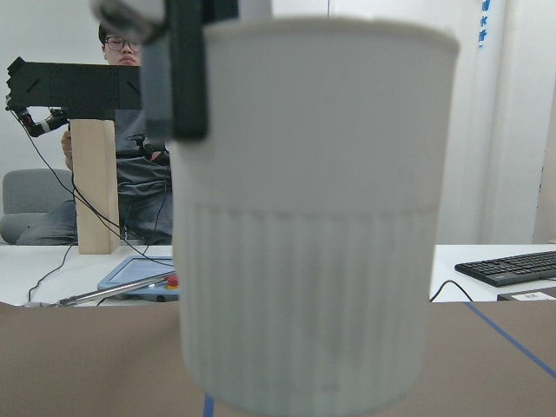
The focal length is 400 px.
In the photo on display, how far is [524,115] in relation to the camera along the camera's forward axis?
207.7cm

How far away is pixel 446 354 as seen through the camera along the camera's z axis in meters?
0.505

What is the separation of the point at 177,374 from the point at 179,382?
0.045 ft

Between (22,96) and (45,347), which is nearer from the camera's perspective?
(45,347)

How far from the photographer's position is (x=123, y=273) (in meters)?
0.964

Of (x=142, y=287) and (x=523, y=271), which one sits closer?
(x=142, y=287)

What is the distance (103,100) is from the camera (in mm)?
1116

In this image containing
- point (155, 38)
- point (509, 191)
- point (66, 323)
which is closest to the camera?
point (155, 38)

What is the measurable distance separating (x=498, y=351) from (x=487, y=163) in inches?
81.51

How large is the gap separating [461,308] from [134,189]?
123.5cm

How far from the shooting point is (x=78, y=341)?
1.685 ft

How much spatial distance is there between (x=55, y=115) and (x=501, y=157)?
215.8 cm

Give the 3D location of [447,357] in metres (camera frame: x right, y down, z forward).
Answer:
(0.210, 0.188, 0.501)

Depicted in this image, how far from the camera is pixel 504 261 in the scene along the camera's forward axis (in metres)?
1.161

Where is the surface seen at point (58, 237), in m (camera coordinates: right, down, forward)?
(-0.737, 0.102, 1.342)

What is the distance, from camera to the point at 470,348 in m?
0.521

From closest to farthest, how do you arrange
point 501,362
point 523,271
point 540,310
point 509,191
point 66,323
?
point 501,362 < point 66,323 < point 540,310 < point 523,271 < point 509,191

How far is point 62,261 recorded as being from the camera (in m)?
1.135

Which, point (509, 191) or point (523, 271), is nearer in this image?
point (523, 271)

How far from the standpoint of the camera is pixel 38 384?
0.427 meters

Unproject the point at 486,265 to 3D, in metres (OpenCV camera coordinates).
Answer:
(0.578, 0.163, 1.121)

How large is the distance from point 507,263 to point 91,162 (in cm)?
122.4

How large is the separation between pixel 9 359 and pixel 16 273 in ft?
2.163
